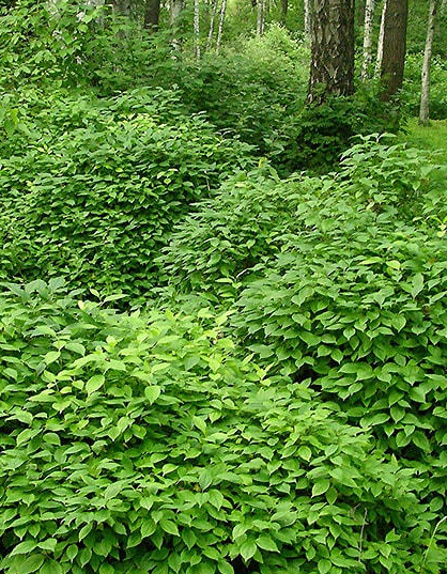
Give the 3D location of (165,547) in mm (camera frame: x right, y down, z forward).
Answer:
(-231, 1019, 2998)

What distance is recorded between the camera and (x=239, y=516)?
9.70 ft

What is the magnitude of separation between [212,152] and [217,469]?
12.2ft

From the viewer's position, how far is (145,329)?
12.1ft

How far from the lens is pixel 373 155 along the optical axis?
563cm

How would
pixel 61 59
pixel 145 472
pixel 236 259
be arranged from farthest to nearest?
1. pixel 61 59
2. pixel 236 259
3. pixel 145 472

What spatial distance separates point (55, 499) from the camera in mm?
3012

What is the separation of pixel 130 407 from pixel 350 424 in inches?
44.2

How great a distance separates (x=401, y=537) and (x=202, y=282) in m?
2.10

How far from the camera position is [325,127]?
7522 millimetres

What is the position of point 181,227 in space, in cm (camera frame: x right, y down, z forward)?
(-30, -43, 527)

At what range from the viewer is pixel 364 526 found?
3.25 metres

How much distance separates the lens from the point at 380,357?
3.69 metres

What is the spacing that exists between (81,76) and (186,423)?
5.79m

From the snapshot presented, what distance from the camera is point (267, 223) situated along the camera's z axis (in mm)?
5066

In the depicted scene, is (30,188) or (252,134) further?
(252,134)

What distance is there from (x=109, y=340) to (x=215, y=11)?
4486 centimetres

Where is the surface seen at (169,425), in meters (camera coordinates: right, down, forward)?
(-0.24, 0.60, 3.31)

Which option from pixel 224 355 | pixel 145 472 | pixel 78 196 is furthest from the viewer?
pixel 78 196

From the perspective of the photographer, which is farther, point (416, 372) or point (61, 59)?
point (61, 59)

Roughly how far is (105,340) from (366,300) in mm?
1316

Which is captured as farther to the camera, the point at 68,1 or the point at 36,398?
the point at 68,1

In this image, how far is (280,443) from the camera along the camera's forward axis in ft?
10.8
